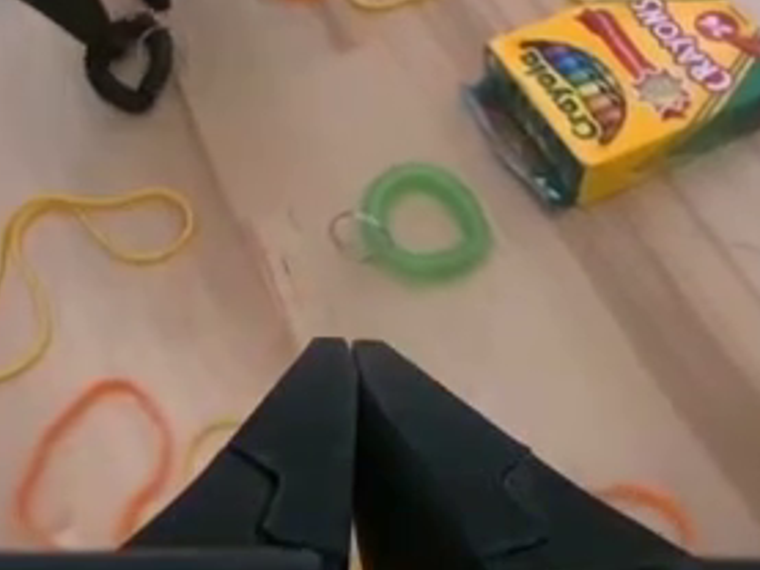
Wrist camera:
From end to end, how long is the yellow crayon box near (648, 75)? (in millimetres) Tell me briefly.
Roughly 111mm.
